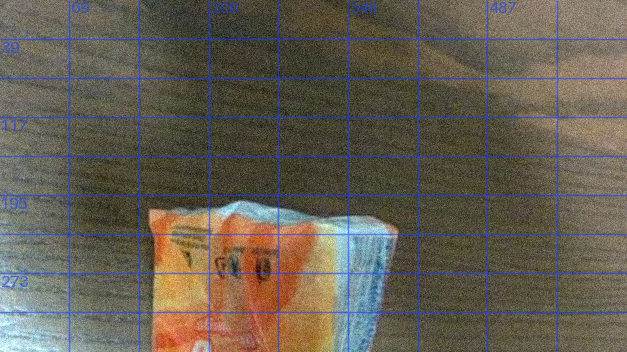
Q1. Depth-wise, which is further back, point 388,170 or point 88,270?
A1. point 388,170

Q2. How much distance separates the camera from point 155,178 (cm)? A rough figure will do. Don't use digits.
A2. fourteen centimetres

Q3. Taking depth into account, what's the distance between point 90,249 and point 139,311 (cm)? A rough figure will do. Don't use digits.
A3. two centimetres

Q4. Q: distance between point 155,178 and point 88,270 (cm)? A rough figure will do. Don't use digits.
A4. three centimetres

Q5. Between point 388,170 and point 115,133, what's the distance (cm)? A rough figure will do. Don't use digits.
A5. nine centimetres

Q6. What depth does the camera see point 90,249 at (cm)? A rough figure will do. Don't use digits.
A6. fourteen centimetres

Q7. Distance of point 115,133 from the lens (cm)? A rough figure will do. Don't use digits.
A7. fourteen centimetres

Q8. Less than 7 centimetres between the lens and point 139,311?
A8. no

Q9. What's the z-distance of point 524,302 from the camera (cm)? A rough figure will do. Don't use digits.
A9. twenty centimetres

